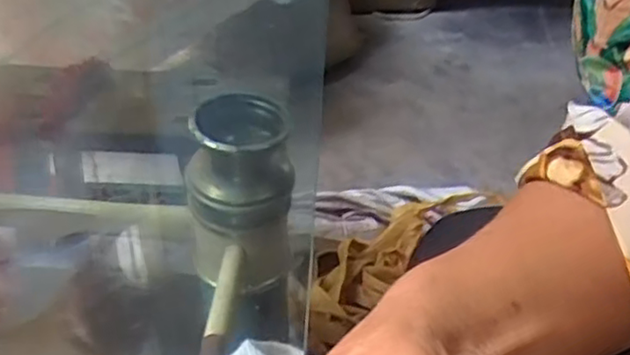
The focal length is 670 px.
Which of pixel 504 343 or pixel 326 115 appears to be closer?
pixel 504 343

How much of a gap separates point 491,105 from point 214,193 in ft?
3.43

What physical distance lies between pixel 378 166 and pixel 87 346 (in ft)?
2.16

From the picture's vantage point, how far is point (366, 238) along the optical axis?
93.0cm

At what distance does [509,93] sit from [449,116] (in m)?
0.18

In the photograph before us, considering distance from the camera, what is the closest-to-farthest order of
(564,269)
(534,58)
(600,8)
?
(564,269) → (600,8) → (534,58)

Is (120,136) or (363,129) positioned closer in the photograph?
(120,136)

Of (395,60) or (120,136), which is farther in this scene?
(395,60)

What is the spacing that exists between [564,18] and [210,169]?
59.79 inches

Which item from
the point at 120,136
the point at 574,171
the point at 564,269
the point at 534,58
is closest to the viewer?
the point at 564,269

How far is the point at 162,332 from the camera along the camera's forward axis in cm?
79.5

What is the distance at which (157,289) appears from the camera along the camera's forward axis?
771 millimetres

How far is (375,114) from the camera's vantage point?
1.37 m

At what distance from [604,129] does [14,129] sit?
55.1cm

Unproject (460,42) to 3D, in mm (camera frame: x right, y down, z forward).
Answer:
(359, -334, 1692)

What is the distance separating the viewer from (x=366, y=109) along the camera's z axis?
1.38 meters

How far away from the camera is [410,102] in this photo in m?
1.39

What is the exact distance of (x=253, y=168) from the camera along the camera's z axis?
466 millimetres

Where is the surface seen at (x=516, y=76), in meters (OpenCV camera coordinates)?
(0.443, -0.225, 1.521)

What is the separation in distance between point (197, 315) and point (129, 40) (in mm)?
488

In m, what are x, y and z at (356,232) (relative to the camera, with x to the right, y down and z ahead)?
(0.057, 0.076, 0.942)

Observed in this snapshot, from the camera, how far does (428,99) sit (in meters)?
1.40

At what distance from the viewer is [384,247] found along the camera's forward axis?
2.819 feet
